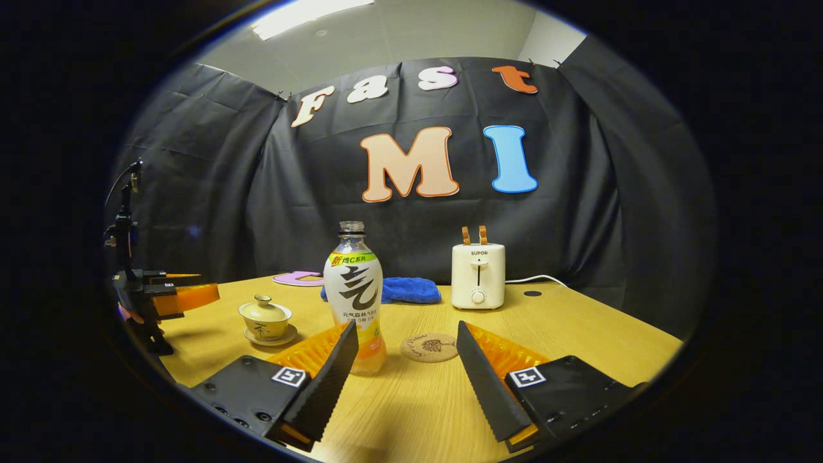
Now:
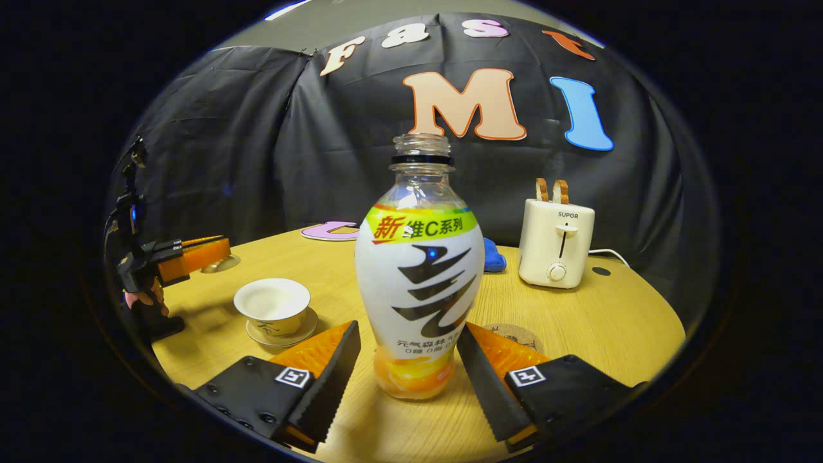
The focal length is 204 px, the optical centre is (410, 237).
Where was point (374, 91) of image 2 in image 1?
[336, 153]
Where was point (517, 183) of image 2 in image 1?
[453, 231]
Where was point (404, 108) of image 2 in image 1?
[360, 169]
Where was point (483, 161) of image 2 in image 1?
[424, 216]
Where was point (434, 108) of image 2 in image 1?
[384, 170]
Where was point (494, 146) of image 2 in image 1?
[432, 202]
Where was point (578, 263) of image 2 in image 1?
[496, 288]
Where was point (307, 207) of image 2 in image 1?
[275, 255]
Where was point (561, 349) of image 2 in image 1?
hidden
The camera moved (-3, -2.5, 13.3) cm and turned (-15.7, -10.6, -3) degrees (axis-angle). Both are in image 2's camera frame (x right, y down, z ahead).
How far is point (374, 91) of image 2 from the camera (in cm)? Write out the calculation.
In image 1: (336, 153)
Lens distortion: too large to triangulate
Depth: about 66.1 cm
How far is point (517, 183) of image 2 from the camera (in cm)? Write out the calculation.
In image 1: (453, 231)
Lens distortion: too large to triangulate
Depth: about 55.3 cm
